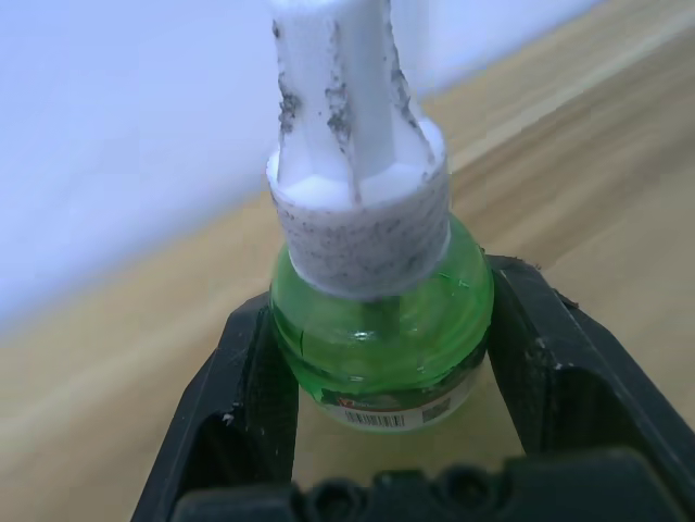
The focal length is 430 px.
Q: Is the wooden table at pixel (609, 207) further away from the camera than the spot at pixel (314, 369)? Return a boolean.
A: True
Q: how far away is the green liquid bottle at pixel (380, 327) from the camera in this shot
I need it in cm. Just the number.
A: 6.8
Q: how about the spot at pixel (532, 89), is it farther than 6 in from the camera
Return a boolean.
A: True
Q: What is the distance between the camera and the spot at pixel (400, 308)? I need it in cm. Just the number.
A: 6.7
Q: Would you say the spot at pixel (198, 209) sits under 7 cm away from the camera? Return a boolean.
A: False
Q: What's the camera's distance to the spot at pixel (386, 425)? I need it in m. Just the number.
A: 0.078
